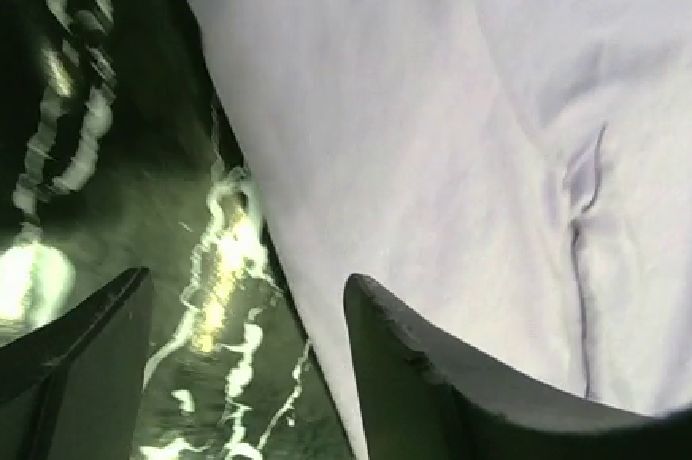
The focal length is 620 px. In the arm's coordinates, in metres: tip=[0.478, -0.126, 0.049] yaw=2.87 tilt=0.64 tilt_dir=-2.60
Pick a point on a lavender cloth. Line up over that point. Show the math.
Lavender cloth: at (484, 32)
Where the gripper would land: (192, 232)
Gap right in the image: about 0.100 m
Gap up in the image: about 0.052 m
Image right, in the arm's axes = (cos(yaw), sin(yaw)) = (cos(2.87), sin(2.87)) = (-0.963, 0.268)
Image up, in the arm's axes = (-sin(yaw), cos(yaw)) = (-0.268, -0.963)
Move = gap right * image right + gap up * image up = 0.100 * (-0.963, 0.268) + 0.052 * (-0.268, -0.963) = (-0.110, -0.023) m
Goal = tip + move = (0.478, -0.126) + (-0.110, -0.023) = (0.368, -0.149) m
Length of the move = sqrt((-0.110)^2 + (-0.023)^2) = 0.112 m
Lined up before moving (within 0.02 m)? 0.112 >= 0.02, so no
